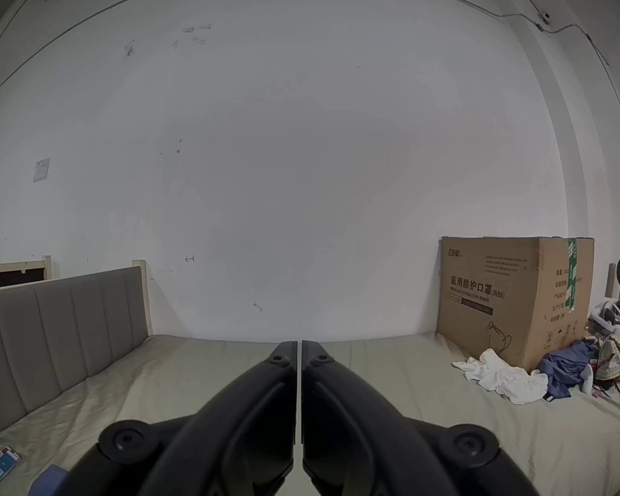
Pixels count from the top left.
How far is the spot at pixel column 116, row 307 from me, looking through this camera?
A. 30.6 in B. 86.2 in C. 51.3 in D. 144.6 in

A

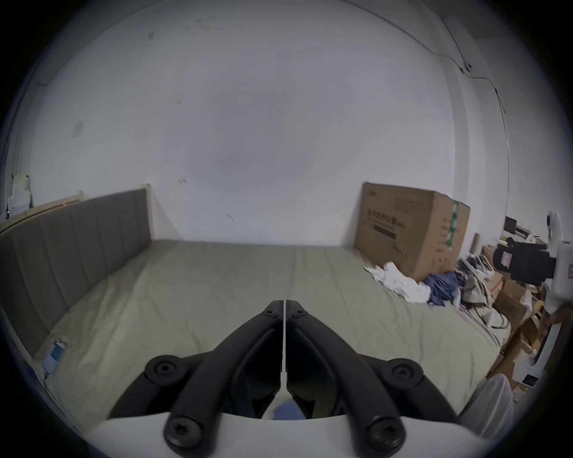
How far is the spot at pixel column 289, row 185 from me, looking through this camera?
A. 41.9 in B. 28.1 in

A

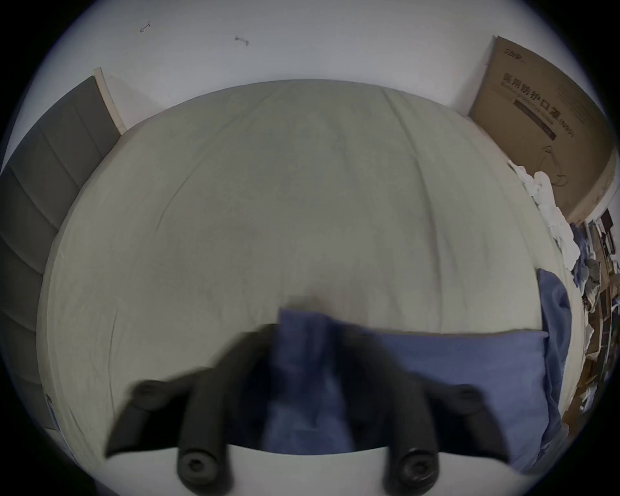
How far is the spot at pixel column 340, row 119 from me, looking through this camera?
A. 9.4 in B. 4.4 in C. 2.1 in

A

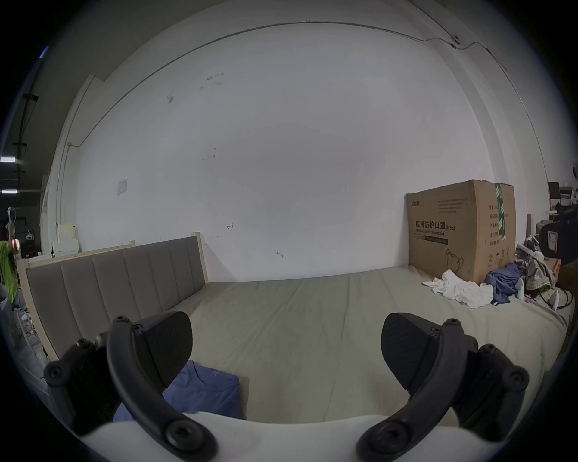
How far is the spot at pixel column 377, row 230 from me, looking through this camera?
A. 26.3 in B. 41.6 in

B

